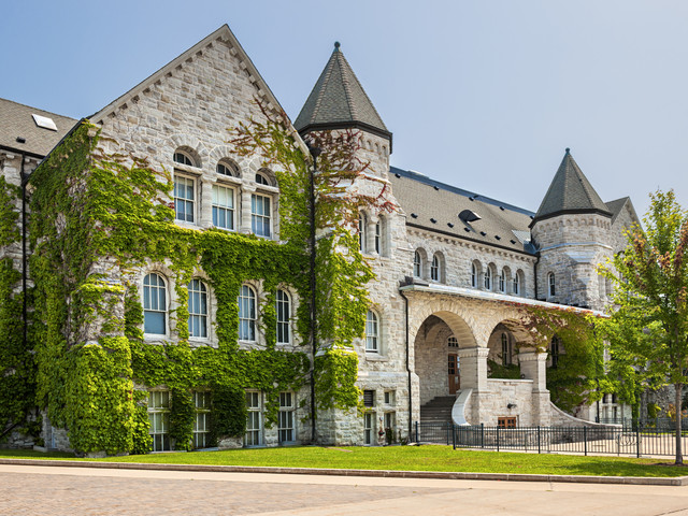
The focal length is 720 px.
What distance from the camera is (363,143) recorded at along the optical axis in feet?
96.4

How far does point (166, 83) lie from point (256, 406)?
11.6m

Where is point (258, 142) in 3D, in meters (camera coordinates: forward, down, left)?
(26.98, -4.32, 3.19)

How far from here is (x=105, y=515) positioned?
10664 mm

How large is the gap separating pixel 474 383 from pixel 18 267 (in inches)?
760

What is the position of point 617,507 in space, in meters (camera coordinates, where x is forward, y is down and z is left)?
(12.39, 4.29, -4.69)

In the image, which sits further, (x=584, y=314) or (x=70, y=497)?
(x=584, y=314)

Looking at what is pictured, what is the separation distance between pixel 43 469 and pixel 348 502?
28.5 feet

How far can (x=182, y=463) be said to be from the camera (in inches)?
710

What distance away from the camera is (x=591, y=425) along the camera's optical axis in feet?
114

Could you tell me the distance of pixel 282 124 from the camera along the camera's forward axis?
2777 centimetres

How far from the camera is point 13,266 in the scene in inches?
965

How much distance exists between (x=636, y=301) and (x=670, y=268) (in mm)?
1463

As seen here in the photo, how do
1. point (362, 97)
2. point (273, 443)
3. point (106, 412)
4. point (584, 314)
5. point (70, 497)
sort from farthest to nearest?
point (584, 314) → point (362, 97) → point (273, 443) → point (106, 412) → point (70, 497)

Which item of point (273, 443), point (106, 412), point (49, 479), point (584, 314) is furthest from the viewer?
point (584, 314)

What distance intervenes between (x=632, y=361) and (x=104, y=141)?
708 inches

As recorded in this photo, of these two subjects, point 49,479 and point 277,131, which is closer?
point 49,479

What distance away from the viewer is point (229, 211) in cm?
2609

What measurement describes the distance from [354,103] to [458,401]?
44.4 ft

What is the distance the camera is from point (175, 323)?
2353 cm

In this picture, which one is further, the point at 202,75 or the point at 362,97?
the point at 362,97

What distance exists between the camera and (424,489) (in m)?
14.4

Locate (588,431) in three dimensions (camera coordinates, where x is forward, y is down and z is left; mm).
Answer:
(33562, 8065, -11361)
